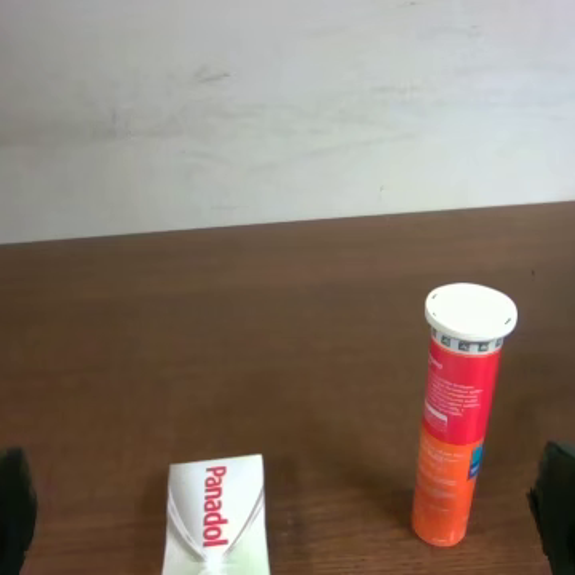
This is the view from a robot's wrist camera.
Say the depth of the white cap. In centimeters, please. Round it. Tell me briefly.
Close to 20 cm.
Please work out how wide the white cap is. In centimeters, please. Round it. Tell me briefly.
Probably around 3 cm.
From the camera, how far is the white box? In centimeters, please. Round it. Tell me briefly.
Looks like 26 cm.
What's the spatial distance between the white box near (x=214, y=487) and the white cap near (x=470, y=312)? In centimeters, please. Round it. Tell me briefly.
Best guess: 15 cm.
